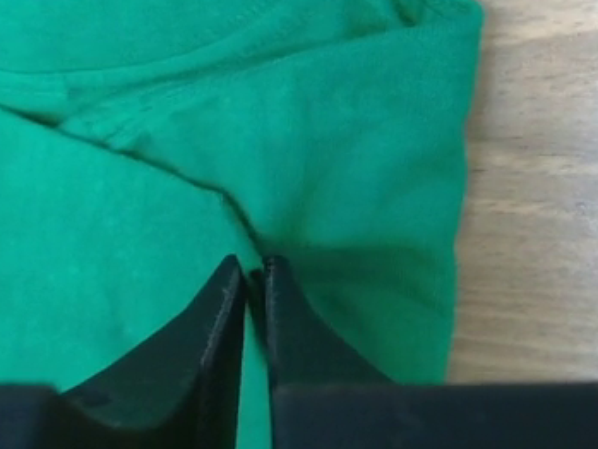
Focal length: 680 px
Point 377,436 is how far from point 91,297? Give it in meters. 0.16
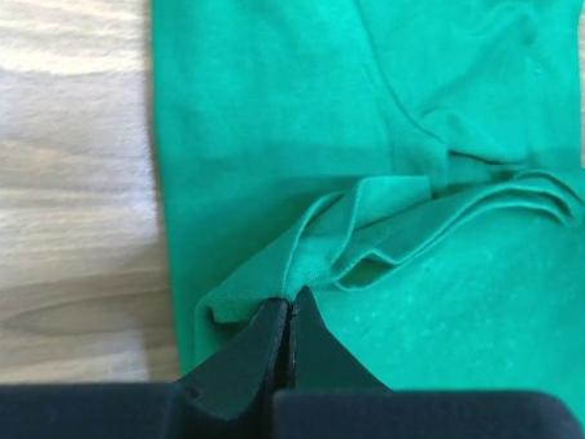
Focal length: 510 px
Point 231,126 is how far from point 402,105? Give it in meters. 0.08
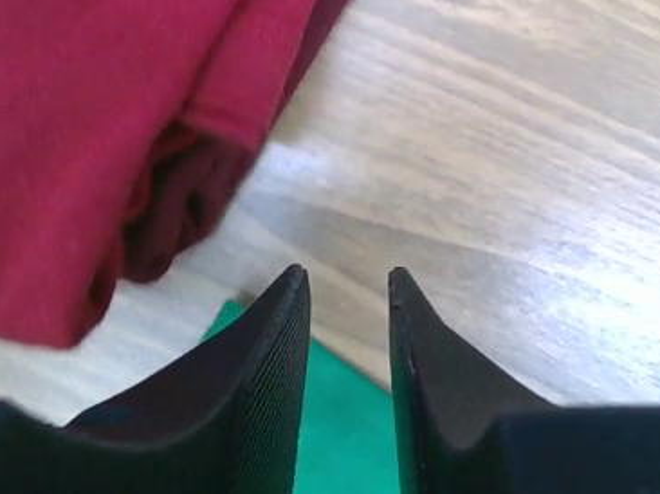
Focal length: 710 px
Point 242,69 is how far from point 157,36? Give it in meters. 0.02
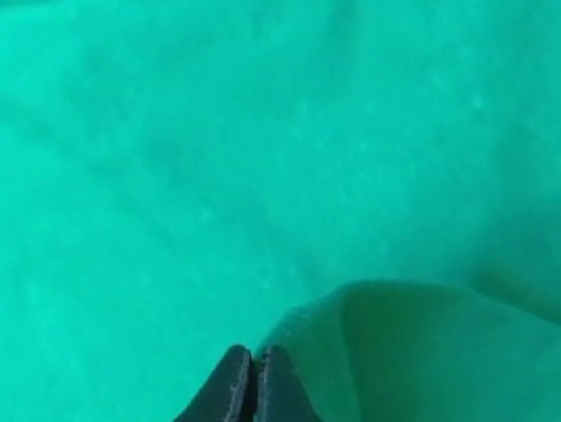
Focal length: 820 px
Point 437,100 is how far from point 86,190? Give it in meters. 0.13
